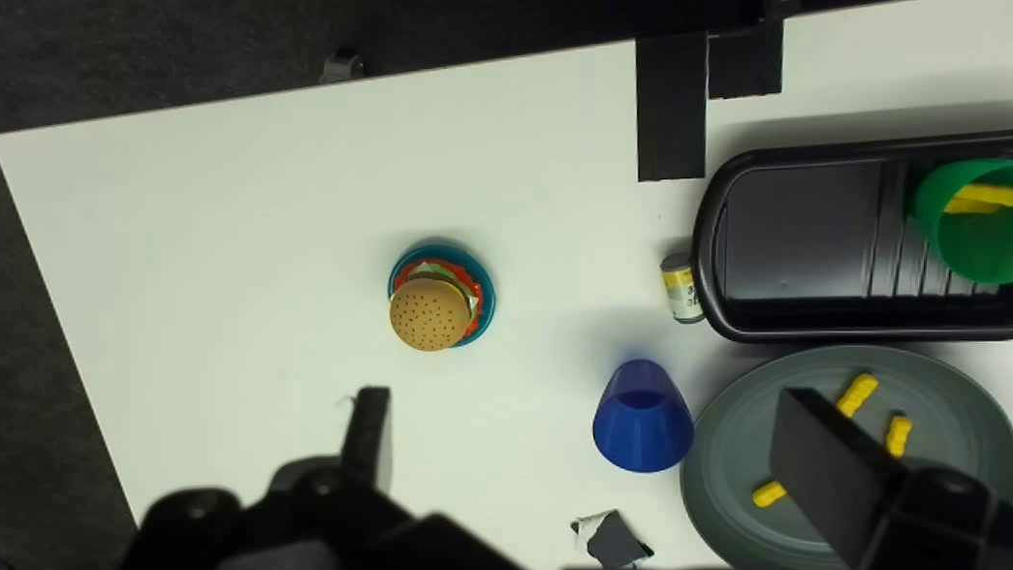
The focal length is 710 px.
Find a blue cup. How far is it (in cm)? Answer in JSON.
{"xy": [645, 426], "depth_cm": 56.8}
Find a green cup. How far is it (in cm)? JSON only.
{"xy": [997, 246], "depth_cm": 48.0}
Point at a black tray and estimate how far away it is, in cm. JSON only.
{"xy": [816, 263], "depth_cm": 55.9}
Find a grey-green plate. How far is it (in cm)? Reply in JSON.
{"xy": [765, 539], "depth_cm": 66.1}
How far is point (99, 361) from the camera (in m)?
0.787
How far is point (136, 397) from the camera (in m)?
0.798
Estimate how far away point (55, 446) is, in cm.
207.4
